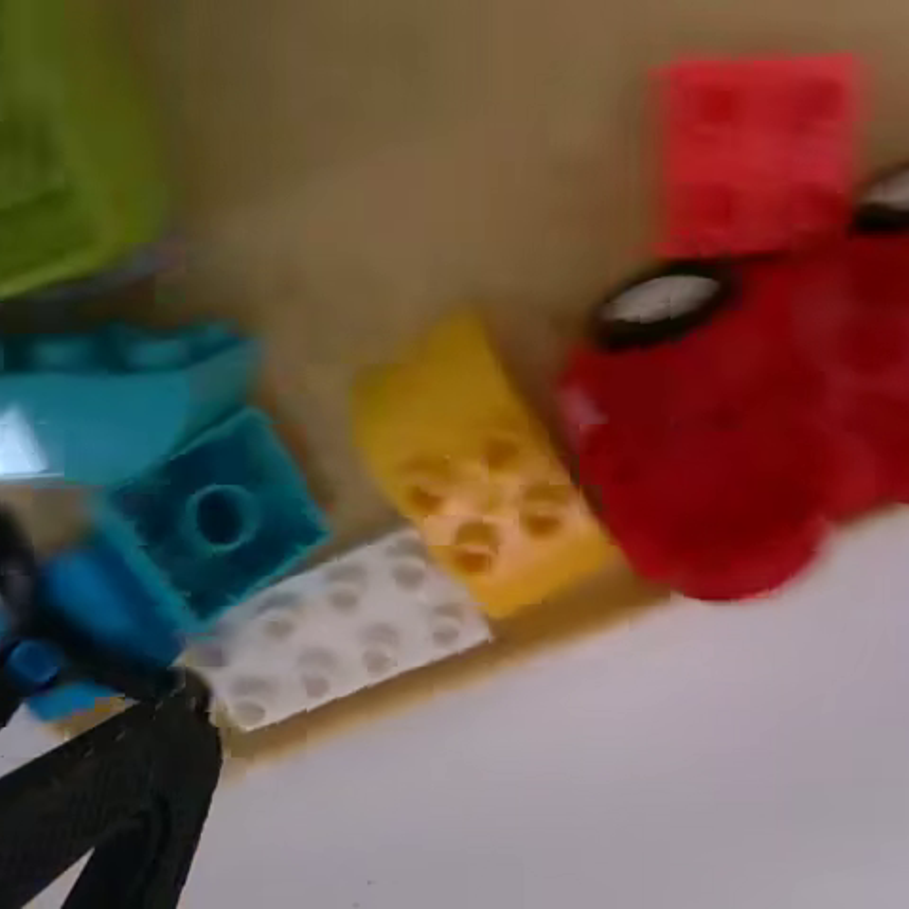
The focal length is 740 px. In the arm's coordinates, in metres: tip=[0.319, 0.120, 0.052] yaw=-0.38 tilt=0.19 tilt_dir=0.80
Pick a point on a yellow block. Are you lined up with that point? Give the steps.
Yellow block: pixel (480, 464)
Spot straight below the gripper: (546, 546)
Error right in the image: about -0.014 m
Error up in the image: about 0.018 m
Image right, in the arm's axes = (cos(yaw), sin(yaw)) = (cos(-0.38), sin(-0.38)) = (0.929, -0.371)
Image up, in the arm's axes = (-sin(yaw), cos(yaw)) = (0.371, 0.929)
Move = error right * image right + error up * image up = -0.014 * (0.929, -0.371) + 0.018 * (0.371, 0.929) = (-0.006, 0.022) m
Target = tip + move = (0.319, 0.120) + (-0.006, 0.022) = (0.313, 0.142) m
Distance to move = sqrt((-0.006)^2 + 0.022^2) = 0.023 m
Lined up (within 0.02 m)? 0.023 >= 0.02, so no
